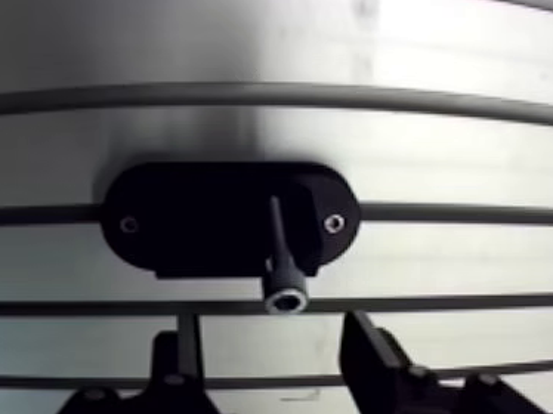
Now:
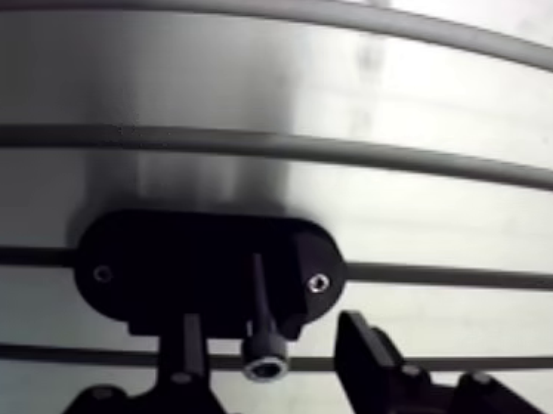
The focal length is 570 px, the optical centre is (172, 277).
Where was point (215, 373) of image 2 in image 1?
[242, 318]
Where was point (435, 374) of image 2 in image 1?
[455, 312]
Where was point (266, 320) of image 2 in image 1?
[285, 257]
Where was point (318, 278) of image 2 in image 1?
[334, 219]
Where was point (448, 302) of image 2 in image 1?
[462, 239]
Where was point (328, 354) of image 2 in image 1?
[350, 294]
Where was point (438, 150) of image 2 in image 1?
[439, 90]
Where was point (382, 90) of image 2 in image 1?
[380, 36]
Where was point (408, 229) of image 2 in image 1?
[417, 169]
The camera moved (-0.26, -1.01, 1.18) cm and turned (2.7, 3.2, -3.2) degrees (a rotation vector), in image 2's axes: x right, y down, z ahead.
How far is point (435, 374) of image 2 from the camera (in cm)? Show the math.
In image 1: (455, 312)
Lens distortion: too large to triangulate
Estimated depth: about 25.7 cm
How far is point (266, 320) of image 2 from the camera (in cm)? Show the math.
In image 1: (285, 257)
Lens distortion: small
Without the rotation = (285, 257) rotated by (-2.7, -3.2, 3.2) degrees = (252, 289)
Parallax in y = 289 - 320 = -31 px
Pixels from centre = 289 - 277 = 12 px
Depth = (focal length * move down - pixels from centre * move ahead) / parallax = (570 * (-1.01) - 12 * 1.18) / (-31) = (-575.7 - 14.16) / (-31) = -589.86 / (-31) = 19.0 cm
